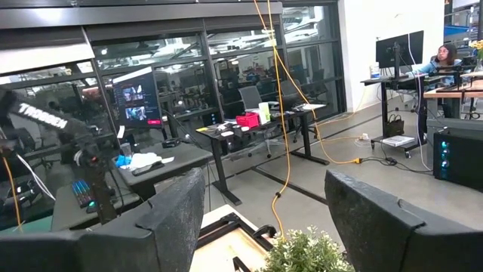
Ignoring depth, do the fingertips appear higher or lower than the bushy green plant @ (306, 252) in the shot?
Higher.
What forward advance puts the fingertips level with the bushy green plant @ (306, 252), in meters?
0.246 meters.
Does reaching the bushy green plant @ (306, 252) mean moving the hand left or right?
Right.
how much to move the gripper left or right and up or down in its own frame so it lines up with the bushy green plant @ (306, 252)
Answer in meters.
Right by 0.098 meters, down by 0.301 meters.
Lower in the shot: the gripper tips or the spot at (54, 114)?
The gripper tips.
